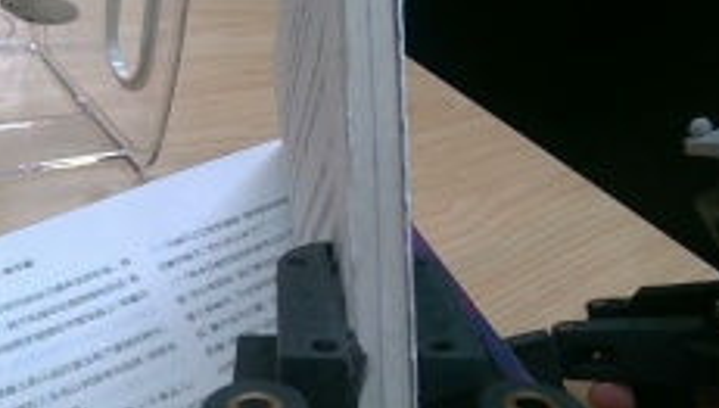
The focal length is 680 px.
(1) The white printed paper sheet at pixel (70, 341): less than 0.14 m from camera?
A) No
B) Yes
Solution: A
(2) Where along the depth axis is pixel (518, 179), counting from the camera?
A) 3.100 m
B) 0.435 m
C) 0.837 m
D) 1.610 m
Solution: B
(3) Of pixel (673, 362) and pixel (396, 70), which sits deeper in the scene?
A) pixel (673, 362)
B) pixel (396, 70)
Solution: A
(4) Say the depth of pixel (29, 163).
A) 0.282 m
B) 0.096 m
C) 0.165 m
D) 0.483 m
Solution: A
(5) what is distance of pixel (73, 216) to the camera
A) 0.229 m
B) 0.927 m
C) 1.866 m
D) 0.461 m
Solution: A
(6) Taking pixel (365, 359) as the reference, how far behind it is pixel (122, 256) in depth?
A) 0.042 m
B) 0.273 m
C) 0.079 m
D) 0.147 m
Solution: D
